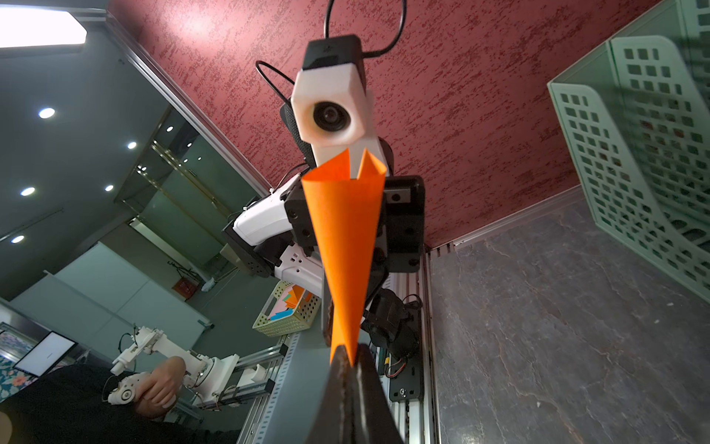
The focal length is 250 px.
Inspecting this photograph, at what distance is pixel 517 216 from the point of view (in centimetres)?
61.2

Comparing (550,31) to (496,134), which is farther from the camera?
(496,134)

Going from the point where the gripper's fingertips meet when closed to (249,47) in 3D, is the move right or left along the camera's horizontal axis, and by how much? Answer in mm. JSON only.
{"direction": "left", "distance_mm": 232}

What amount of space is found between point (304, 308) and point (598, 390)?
27.23 inches

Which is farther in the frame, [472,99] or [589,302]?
[472,99]

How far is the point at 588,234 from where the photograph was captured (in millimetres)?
458

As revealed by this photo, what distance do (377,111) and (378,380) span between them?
0.592 metres

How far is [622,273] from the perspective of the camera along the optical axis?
0.385 metres

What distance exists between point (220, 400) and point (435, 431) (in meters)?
0.774

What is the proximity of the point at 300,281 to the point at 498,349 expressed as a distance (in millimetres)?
367

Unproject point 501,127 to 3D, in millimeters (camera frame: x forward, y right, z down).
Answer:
(561, 340, -189)

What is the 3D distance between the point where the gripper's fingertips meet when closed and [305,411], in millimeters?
657

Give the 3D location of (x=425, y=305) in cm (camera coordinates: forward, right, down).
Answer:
(59.3, 17.8, 19.5)

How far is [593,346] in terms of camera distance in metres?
0.351

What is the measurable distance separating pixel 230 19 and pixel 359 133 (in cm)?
61.6

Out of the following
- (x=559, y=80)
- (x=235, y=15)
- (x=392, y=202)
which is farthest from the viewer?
(x=235, y=15)

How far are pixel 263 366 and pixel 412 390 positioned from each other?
60.7 centimetres

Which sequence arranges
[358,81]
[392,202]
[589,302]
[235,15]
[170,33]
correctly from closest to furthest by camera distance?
[358,81] < [392,202] < [589,302] < [235,15] < [170,33]

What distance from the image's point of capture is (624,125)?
38.2cm

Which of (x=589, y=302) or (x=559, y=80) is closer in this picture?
(x=559, y=80)

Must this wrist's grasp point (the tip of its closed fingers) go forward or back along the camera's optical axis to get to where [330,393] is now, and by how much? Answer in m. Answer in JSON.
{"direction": "back", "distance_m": 0.025}

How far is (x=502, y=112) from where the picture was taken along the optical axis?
54.5cm

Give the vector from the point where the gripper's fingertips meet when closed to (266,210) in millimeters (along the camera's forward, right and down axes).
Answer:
(278, -126, -60)

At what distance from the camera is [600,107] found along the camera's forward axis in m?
0.297

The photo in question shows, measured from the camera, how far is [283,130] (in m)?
0.664

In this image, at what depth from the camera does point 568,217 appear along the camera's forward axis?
0.506 m

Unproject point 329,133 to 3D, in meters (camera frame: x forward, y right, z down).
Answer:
(0.136, -0.011, -0.042)
